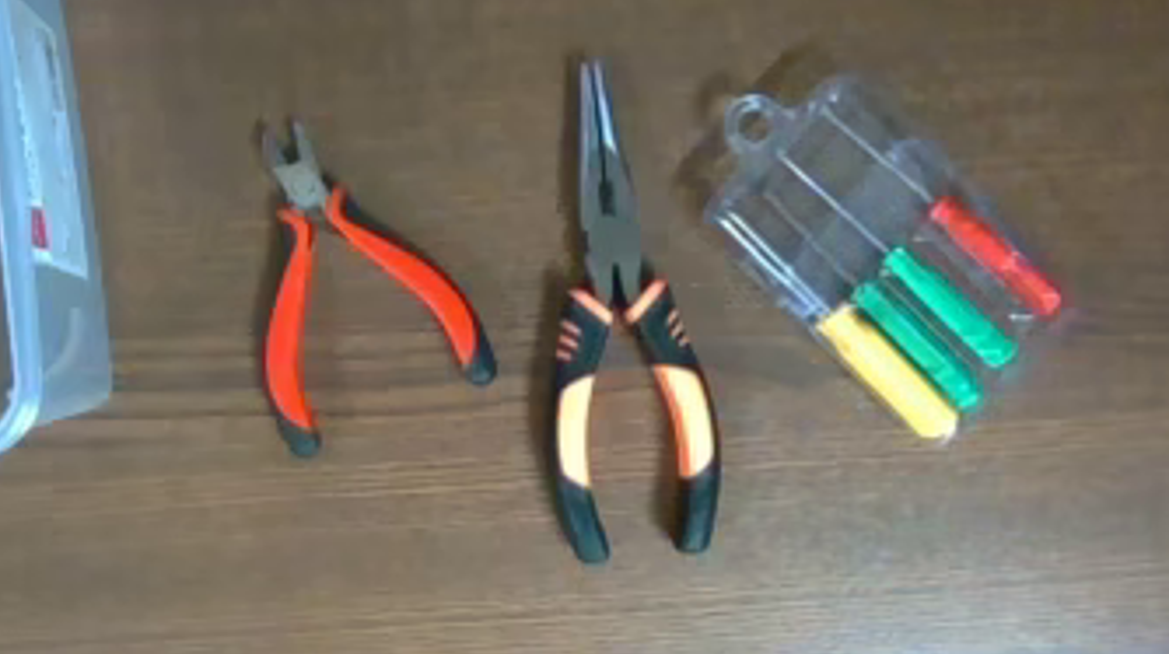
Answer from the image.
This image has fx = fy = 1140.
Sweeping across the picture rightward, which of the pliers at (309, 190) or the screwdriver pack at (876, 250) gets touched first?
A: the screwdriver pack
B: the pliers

B

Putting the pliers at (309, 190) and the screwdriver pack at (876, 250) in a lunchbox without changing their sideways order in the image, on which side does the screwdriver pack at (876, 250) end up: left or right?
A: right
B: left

A

